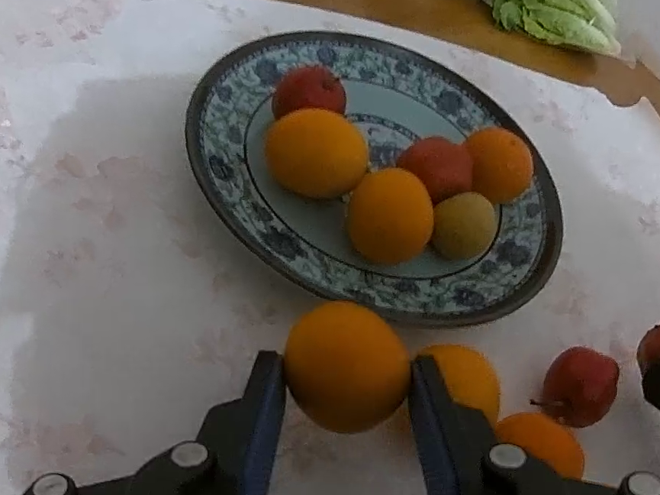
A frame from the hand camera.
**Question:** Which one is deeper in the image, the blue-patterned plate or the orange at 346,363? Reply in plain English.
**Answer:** Of the orange at 346,363 and the blue-patterned plate, the more remote from the camera is the blue-patterned plate.

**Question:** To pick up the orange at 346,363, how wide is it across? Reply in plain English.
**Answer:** The real width of the orange at 346,363 is roughly 3.0 centimetres.

